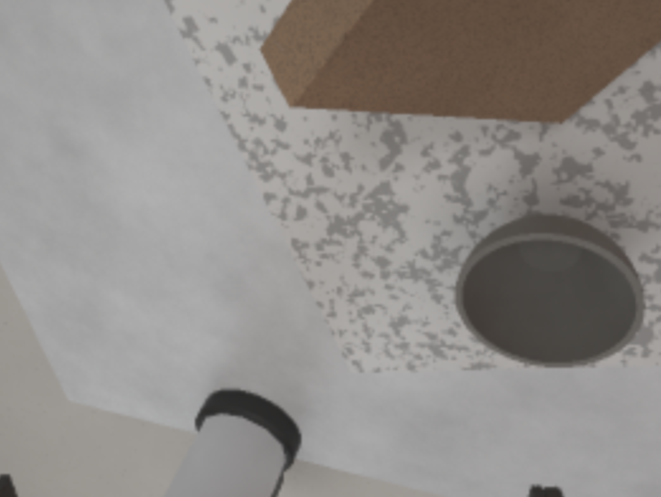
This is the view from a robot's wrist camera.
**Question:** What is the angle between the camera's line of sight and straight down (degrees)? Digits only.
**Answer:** 43

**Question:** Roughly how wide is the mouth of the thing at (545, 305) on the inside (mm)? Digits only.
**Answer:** 80

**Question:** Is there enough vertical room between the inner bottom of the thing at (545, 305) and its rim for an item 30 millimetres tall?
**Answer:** Yes.

